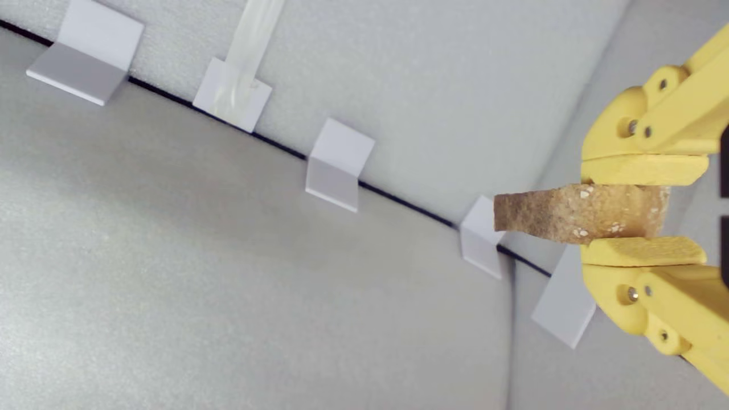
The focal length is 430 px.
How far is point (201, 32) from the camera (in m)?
0.45
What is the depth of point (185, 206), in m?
0.41
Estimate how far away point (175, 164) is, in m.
0.42
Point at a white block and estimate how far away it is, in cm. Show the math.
Position in the image: (343, 147)
Edge pixels: (311, 152), (360, 172)
Size in the image = √((360 - 311)² + (172 - 152)²) = 53 px
Actual size ≈ 7.1 cm
Depth = focal length × actual size / size in the image = 430 × 7.1 / 53 = 57.6 cm
